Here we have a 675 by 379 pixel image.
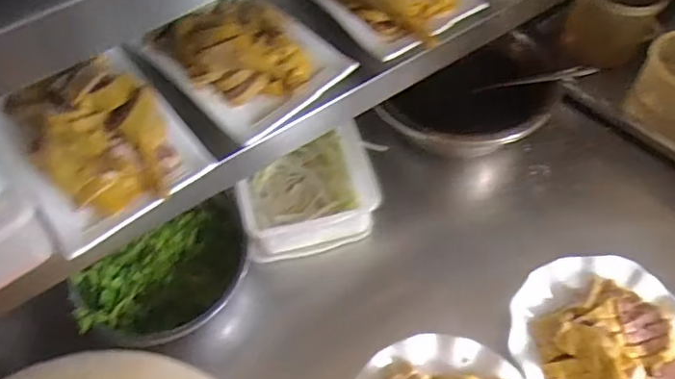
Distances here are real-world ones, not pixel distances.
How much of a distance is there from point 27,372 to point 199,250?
238mm

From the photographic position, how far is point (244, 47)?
1.806ft

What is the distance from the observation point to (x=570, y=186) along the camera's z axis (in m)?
0.780

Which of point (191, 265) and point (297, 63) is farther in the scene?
point (191, 265)

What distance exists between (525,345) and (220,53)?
1.531 ft

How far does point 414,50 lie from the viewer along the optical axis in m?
0.587

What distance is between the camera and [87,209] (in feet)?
1.617

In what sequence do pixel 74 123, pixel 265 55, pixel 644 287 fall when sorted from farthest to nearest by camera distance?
pixel 644 287
pixel 265 55
pixel 74 123

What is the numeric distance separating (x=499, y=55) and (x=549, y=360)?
42.9cm

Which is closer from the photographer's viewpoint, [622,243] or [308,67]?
[308,67]

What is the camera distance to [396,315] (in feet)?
3.419

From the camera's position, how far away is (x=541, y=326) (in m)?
0.617

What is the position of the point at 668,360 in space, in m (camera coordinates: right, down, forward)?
(0.361, 0.187, 0.593)

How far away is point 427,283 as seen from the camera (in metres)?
1.022

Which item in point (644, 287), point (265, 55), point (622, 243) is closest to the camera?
point (265, 55)

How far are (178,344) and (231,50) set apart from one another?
0.359 meters

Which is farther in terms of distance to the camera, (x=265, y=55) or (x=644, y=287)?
(x=644, y=287)

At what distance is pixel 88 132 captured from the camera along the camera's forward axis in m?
0.496

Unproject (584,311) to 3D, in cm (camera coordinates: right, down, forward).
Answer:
(28.3, 14.0, 62.1)

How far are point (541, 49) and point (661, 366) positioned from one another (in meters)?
0.459

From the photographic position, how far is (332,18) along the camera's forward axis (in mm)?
625

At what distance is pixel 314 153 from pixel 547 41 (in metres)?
0.384

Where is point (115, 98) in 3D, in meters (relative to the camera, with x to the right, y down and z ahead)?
(-0.214, -0.088, 0.512)
